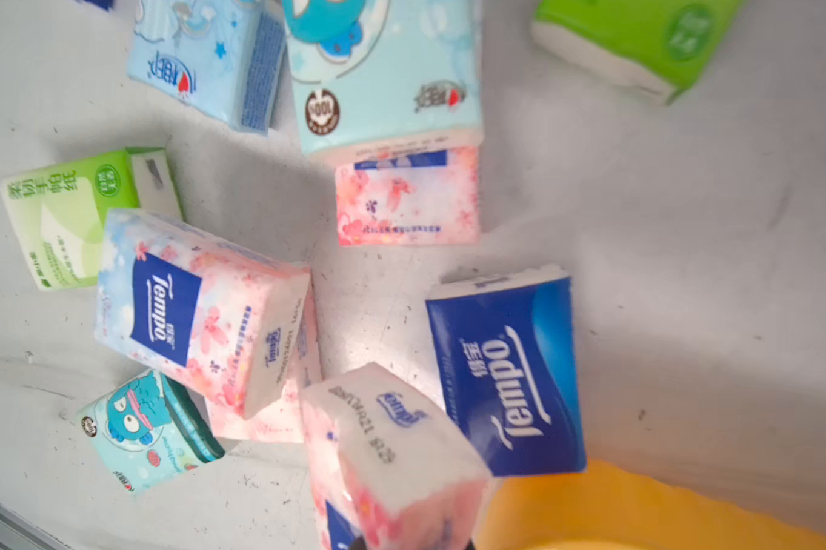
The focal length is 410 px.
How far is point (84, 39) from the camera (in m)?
0.185
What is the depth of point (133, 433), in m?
0.205
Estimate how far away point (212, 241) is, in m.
0.153
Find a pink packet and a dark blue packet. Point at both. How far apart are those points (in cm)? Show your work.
Pink packet: pixel (408, 201), depth ≈ 14.3 cm
Dark blue packet: pixel (501, 320), depth ≈ 14.7 cm
Offset across the image ≈ 5.1 cm
Depth offset = 14.7 - 14.3 = 0.4 cm
Distance = sqrt(offset across the image^2 + depth offset^2) = sqrt(5.1^2 + 0.4^2) = 5.1 cm
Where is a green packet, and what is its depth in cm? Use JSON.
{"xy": [634, 19], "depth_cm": 11.5}
